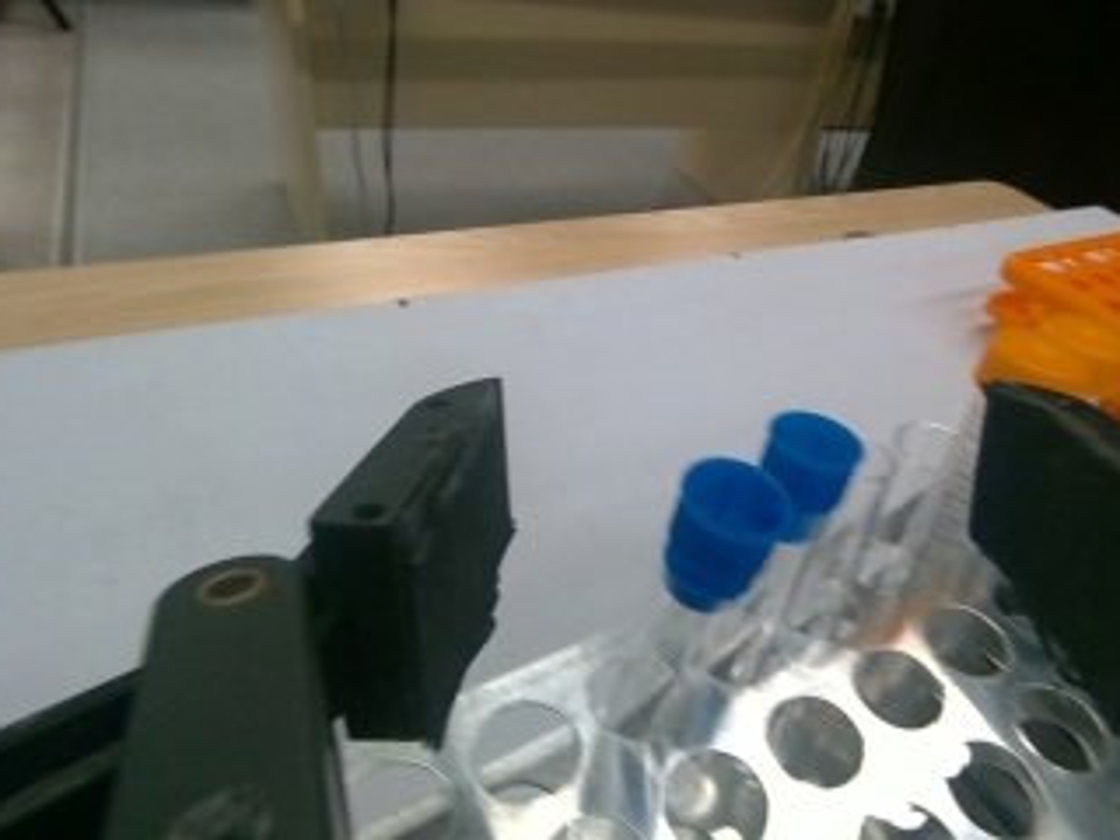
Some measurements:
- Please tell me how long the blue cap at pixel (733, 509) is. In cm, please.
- approximately 2.3 cm
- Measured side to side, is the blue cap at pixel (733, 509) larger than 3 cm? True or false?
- false
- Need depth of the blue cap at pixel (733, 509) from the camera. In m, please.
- approximately 0.110 m
